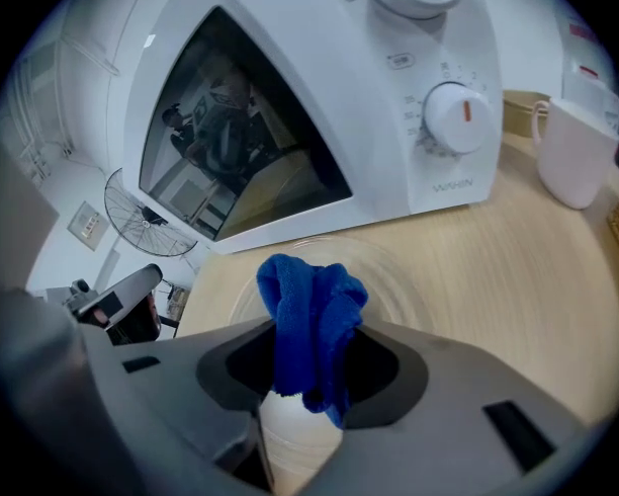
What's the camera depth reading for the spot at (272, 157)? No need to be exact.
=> Its depth is about 4 in.
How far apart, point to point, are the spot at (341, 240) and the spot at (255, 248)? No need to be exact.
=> Looks like 7 in.
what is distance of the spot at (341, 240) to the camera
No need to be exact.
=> Around 7 in.
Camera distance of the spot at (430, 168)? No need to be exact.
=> It's about 3 in away.
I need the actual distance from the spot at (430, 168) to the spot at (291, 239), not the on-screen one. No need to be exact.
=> Estimated: 7 in.
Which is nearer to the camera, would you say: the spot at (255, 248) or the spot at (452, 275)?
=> That's the spot at (452, 275).
